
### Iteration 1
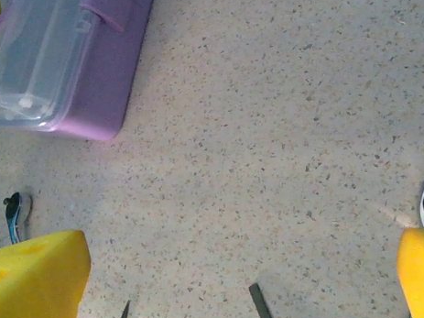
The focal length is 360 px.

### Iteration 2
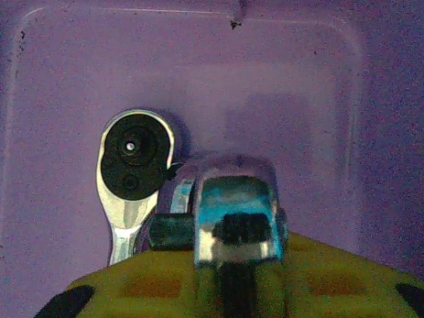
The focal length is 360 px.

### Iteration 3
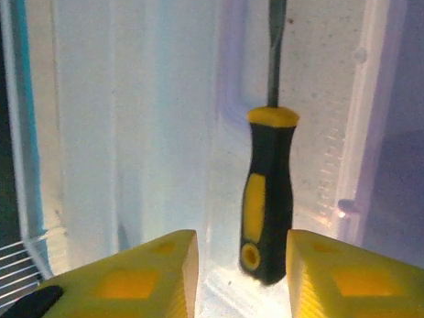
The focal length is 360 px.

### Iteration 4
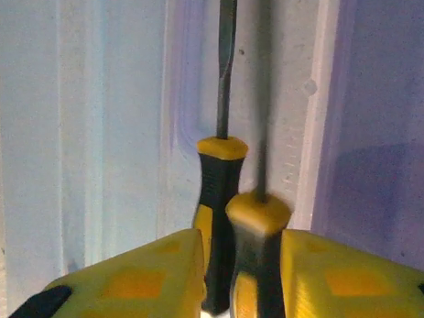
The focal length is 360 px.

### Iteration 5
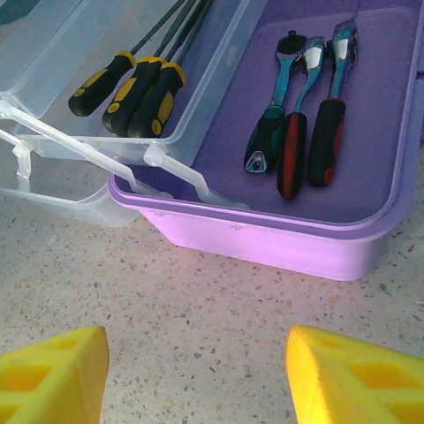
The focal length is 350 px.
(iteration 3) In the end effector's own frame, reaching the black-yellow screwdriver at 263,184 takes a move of 1 cm right, 0 cm up and 3 cm forward.

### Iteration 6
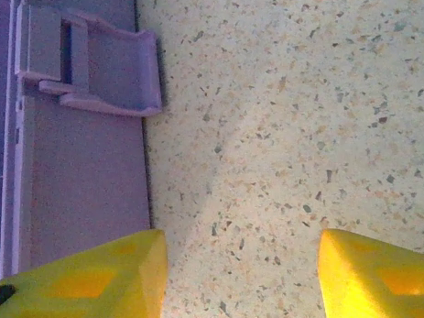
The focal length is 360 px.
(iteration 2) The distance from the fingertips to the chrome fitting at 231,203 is 4 cm.
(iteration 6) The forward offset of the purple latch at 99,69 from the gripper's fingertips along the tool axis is 10 cm.
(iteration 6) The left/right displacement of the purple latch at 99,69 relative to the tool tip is 7 cm left.
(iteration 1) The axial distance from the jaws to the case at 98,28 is 27 cm.
